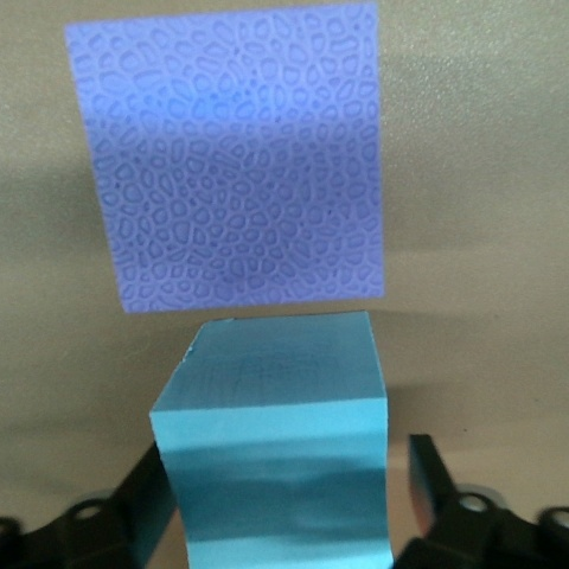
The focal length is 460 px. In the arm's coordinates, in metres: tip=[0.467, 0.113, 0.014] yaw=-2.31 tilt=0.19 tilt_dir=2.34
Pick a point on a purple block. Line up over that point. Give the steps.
Purple block: pixel (231, 123)
Where the gripper would land: (295, 453)
Gap right in the picture ~ -0.020 m
Gap up in the picture ~ 0.112 m
Picture right, in the arm's axes = (cos(yaw), sin(yaw)) = (cos(-2.31), sin(-2.31)) = (-0.674, -0.739)
Picture up, in the arm's axes = (-sin(yaw), cos(yaw)) = (0.739, -0.674)
Move = gap right * picture right + gap up * picture up = -0.020 * (-0.674, -0.739) + 0.112 * (0.739, -0.674) = (0.096, -0.061) m
New position = tip + move = (0.467, 0.113) + (0.096, -0.061) = (0.563, 0.052) m
Distance to move = sqrt(0.096**2 + (-0.061)**2) = 0.114 m
Lined up before the move (within 0.02 m)? 0.114 >= 0.02, so no
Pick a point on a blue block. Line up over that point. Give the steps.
Blue block: pixel (270, 411)
Where the gripper would land: (295, 453)
Gap right in the picture ~ -0.003 m
Gap up in the picture ~ 0.040 m
Picture right, in the arm's axes = (cos(yaw), sin(yaw)) = (cos(-2.31), sin(-2.31)) = (-0.674, -0.739)
Picture up, in the arm's axes = (-sin(yaw), cos(yaw)) = (0.739, -0.674)
Move = gap right * picture right + gap up * picture up = -0.003 * (-0.674, -0.739) + 0.040 * (0.739, -0.674) = (0.032, -0.025) m
New position = tip + move = (0.467, 0.113) + (0.032, -0.025) = (0.499, 0.088) m
Distance to move = sqrt(0.032**2 + (-0.025)**2) = 0.041 m
Lined up before the move (within 0.02 m)? 0.041 >= 0.02, so no
